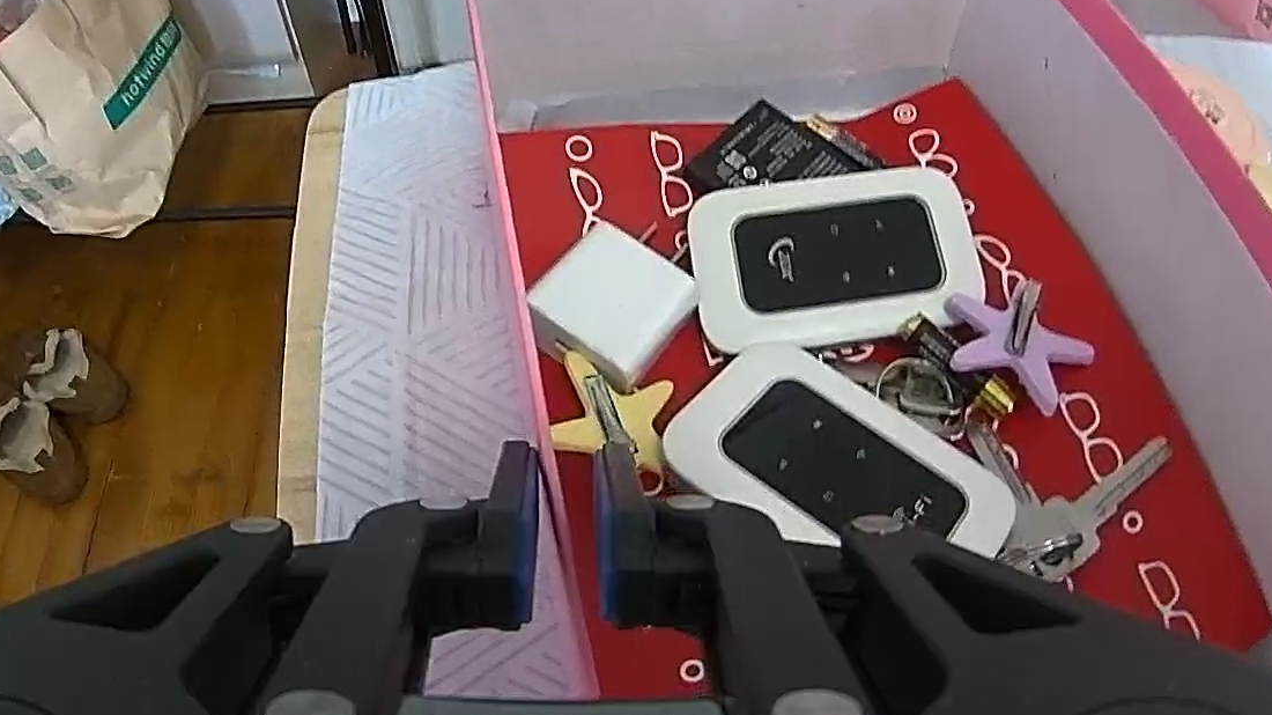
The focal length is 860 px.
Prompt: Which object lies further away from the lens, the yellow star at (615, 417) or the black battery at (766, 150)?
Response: the black battery

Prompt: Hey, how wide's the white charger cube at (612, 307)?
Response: 4.3 cm

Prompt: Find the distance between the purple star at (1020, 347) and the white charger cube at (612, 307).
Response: 12.9 cm

